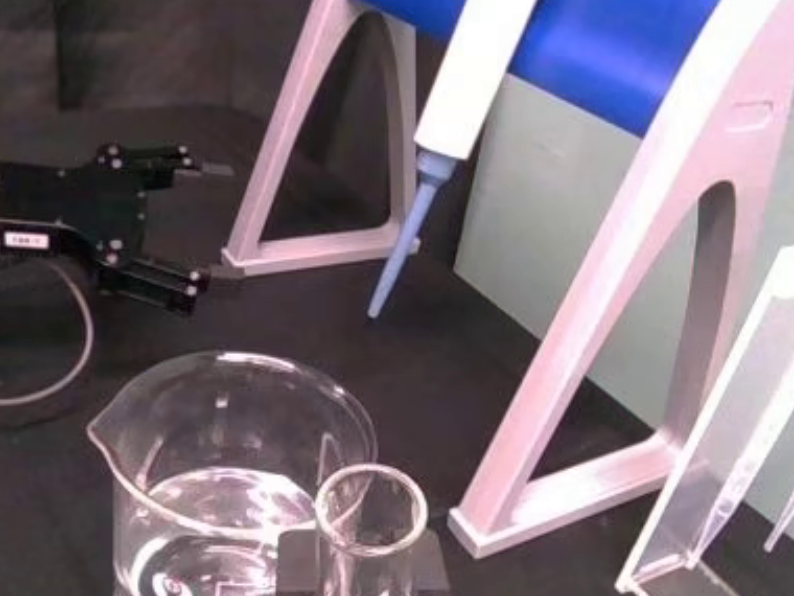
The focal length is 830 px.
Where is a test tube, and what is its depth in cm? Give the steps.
Pixel: (364, 592)
Edges: (322, 593), (412, 593)
Size in pixels = 412 - 322 = 90 px
Actual size ≈ 1.5 cm
Distance = focal length · actual size / size in pixels = 830 · 1.5 / 90 = 13.8 cm
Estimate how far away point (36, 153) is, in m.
0.759
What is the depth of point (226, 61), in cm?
89.9
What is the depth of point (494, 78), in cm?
39.4
